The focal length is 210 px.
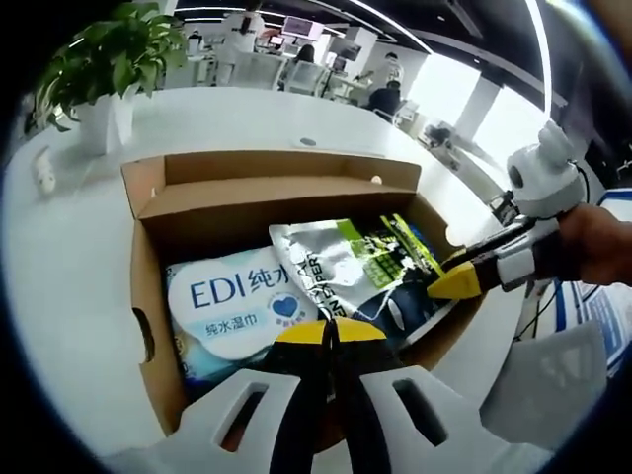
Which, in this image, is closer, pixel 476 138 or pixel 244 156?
pixel 244 156

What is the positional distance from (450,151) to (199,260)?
484.4cm

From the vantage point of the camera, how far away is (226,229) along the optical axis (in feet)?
0.468

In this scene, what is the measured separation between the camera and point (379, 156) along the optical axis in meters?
0.544

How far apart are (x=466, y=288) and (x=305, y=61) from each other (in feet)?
9.263

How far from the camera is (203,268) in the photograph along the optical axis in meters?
0.124

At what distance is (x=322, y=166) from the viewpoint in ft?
1.096

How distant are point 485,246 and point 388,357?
17.6 cm

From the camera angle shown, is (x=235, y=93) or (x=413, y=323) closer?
(x=413, y=323)

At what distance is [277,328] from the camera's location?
0.114 metres

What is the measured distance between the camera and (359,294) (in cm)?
14.1

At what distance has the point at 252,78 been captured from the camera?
151.8 cm

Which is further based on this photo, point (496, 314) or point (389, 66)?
point (389, 66)

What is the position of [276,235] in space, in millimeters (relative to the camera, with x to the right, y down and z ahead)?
(-37, 5, 157)

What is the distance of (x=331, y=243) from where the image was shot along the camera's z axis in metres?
0.166

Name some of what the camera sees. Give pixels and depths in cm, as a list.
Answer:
- open shoe box (296,198): 16.2 cm

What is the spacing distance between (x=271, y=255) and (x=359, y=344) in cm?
9.1

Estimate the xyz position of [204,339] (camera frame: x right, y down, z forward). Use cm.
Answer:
(-7.0, 6.4, 9.5)
